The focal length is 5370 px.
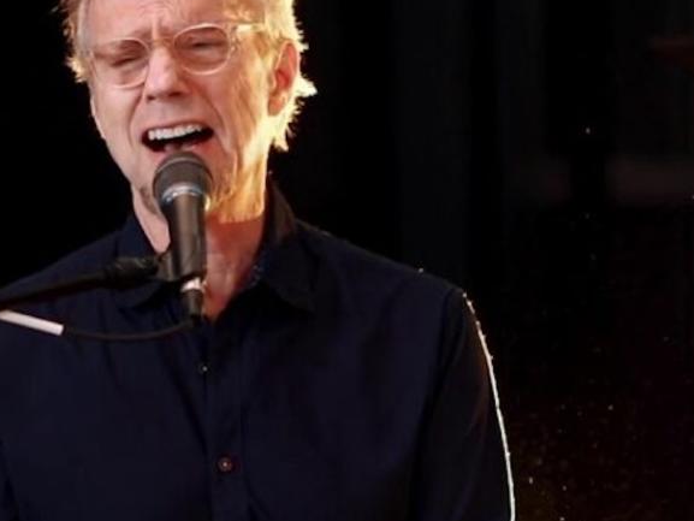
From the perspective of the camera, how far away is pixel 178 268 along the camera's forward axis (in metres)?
5.66

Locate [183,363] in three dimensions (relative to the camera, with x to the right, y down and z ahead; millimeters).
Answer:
(-236, 150, 7765)

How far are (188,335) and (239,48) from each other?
45 cm

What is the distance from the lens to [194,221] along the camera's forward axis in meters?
5.85

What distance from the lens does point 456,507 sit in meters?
7.61

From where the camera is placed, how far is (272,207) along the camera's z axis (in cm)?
800

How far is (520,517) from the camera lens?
32.4 ft

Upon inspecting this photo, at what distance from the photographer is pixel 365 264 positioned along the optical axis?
8100mm

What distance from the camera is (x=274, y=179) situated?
950 cm

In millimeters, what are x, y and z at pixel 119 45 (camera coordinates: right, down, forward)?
(-319, -302, 7543)

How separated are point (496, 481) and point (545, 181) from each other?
204cm

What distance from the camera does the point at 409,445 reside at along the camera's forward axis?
766cm

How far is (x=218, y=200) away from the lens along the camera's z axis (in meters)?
7.61

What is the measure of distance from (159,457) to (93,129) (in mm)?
2097

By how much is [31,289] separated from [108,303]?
2399mm

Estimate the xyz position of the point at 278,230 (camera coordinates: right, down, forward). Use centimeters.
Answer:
(-10, -4, 794)

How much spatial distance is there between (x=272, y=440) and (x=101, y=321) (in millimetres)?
506
